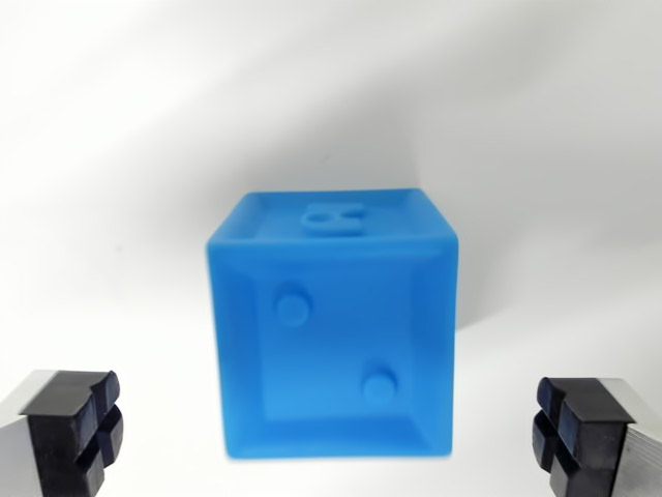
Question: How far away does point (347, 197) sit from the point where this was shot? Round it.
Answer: 0.16m

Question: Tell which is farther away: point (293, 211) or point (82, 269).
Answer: point (82, 269)

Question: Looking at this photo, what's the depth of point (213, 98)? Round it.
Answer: 0.15m

